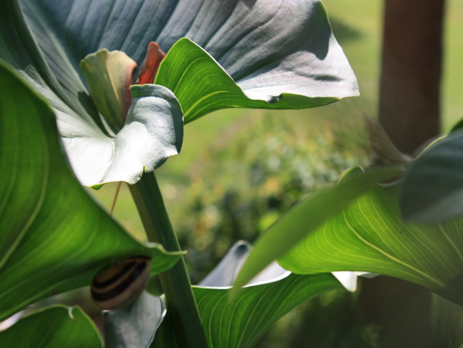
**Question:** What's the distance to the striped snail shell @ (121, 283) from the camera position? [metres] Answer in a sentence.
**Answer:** From the viewpoint of this photo, the striped snail shell @ (121, 283) is 0.170m away.

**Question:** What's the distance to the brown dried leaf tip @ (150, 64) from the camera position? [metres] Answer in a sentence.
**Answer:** From the viewpoint of this photo, the brown dried leaf tip @ (150, 64) is 0.202m away.

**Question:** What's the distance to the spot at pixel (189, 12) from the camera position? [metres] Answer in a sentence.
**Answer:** From the viewpoint of this photo, the spot at pixel (189, 12) is 0.219m away.

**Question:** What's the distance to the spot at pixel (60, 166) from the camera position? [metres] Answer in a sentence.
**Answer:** From the viewpoint of this photo, the spot at pixel (60, 166) is 0.143m away.

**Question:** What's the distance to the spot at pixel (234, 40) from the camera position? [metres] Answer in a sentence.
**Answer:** From the viewpoint of this photo, the spot at pixel (234, 40) is 0.206m away.

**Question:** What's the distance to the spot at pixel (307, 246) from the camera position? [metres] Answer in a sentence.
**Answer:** From the viewpoint of this photo, the spot at pixel (307, 246) is 0.178m away.

